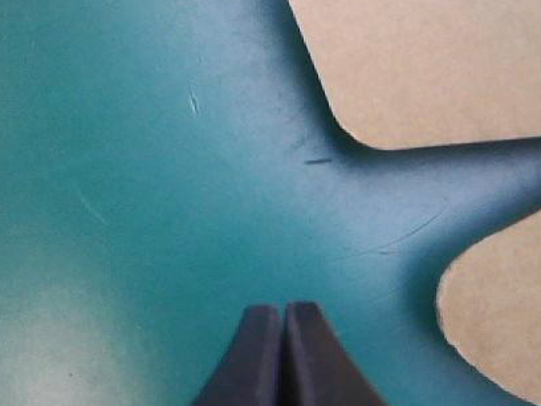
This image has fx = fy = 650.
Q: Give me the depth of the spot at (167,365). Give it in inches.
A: The spot at (167,365) sits about 9.2 inches away.
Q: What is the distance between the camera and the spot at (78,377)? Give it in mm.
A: Roughly 234 millimeters.
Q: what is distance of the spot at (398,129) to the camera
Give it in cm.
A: The depth is 21.6 centimeters.
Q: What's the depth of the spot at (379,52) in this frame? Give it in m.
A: It's 0.217 meters away.
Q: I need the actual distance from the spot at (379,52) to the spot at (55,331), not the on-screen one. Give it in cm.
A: About 14.9 centimeters.
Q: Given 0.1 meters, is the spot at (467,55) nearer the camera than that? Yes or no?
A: No.
